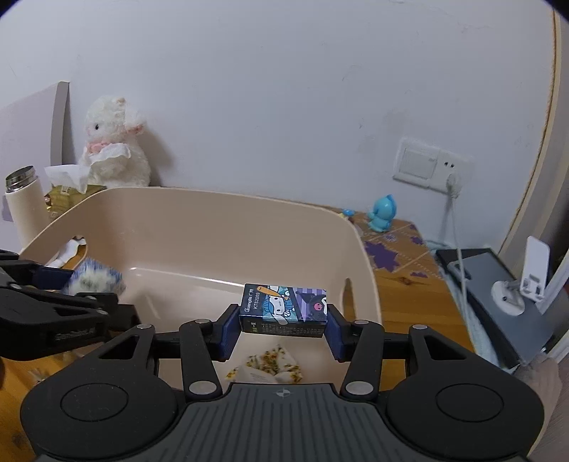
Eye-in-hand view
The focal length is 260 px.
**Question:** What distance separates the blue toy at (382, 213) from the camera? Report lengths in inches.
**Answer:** about 18 in

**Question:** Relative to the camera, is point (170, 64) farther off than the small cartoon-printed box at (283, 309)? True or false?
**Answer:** true

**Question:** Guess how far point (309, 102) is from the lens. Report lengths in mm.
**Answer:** about 437 mm

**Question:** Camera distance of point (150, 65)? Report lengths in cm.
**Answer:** about 40 cm

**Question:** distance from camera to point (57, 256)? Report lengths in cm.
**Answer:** about 31 cm

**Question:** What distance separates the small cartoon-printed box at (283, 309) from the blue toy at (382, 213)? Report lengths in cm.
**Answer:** about 39 cm

